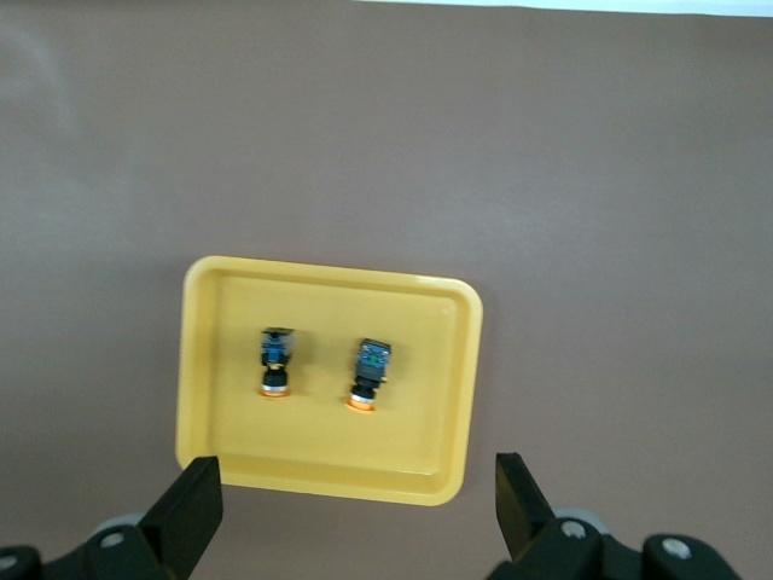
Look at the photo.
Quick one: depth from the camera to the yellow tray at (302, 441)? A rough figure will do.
Depth: 0.56 m.
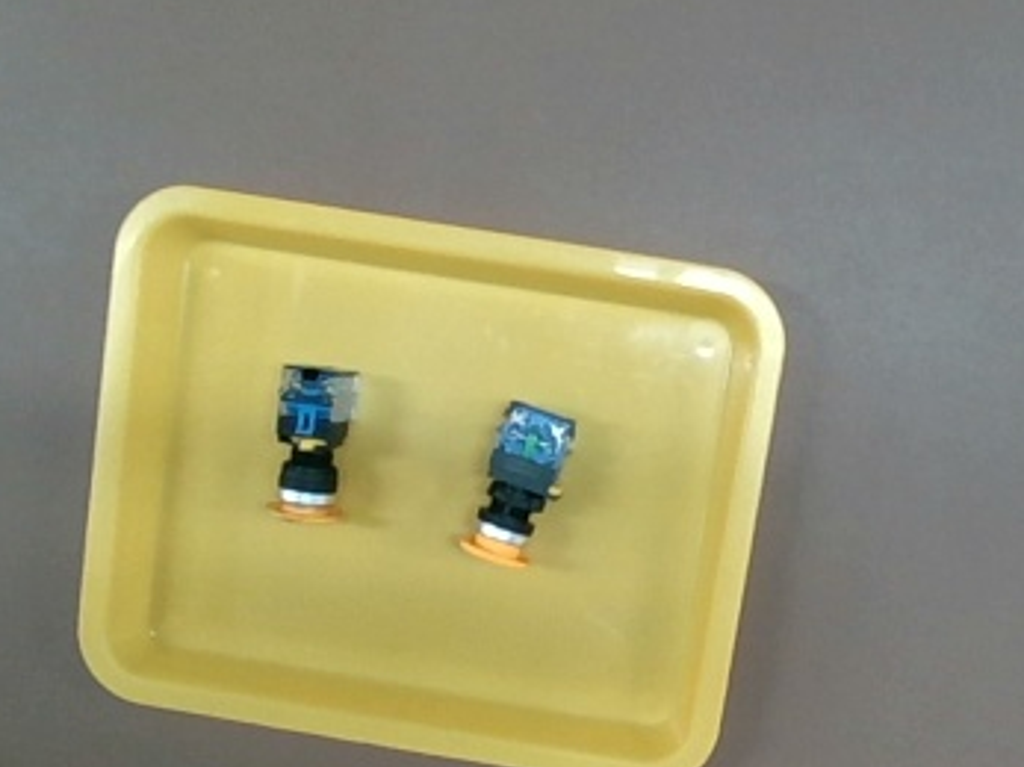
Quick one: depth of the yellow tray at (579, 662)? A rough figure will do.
Depth: 0.60 m.
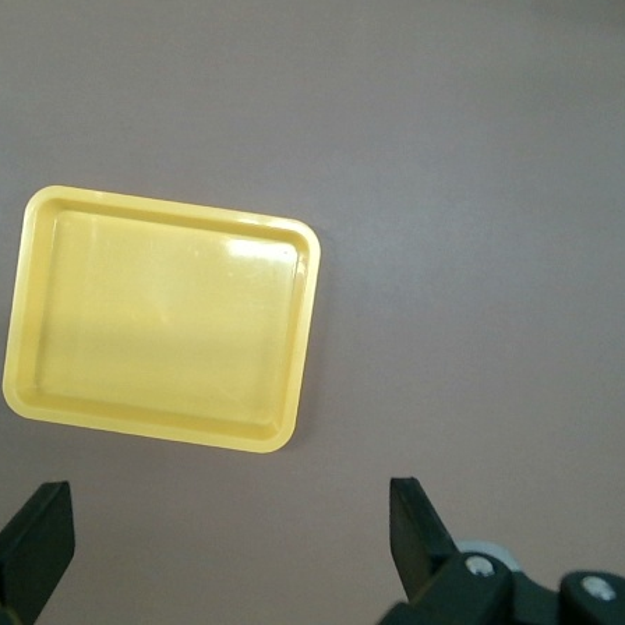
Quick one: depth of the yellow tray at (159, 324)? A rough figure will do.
Depth: 0.63 m.
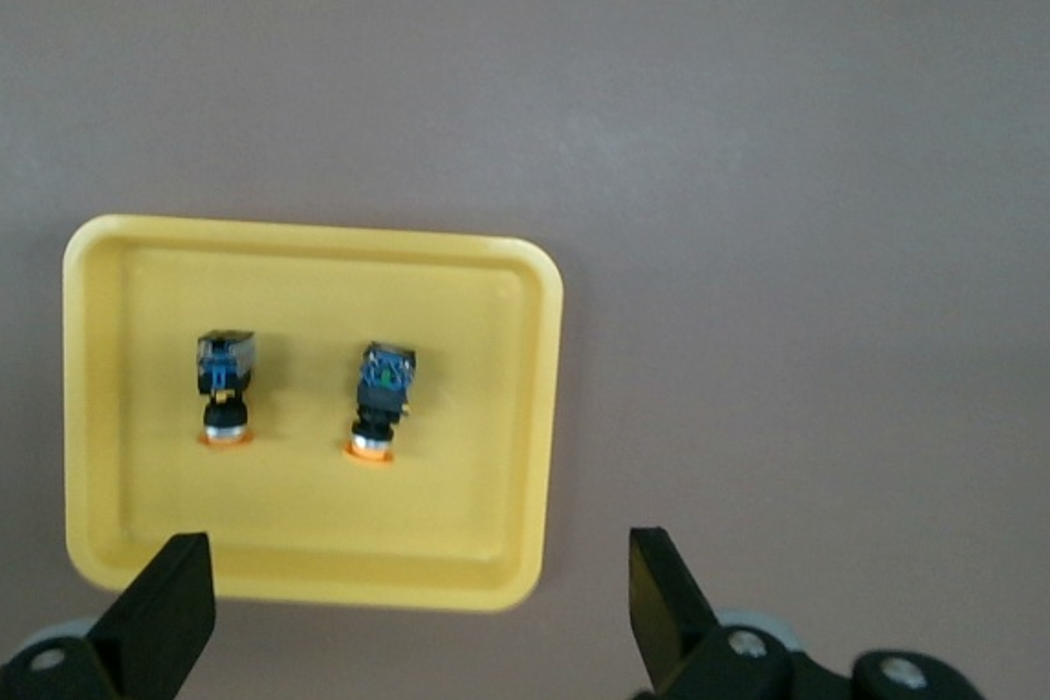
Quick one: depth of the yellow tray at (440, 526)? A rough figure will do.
Depth: 0.52 m.
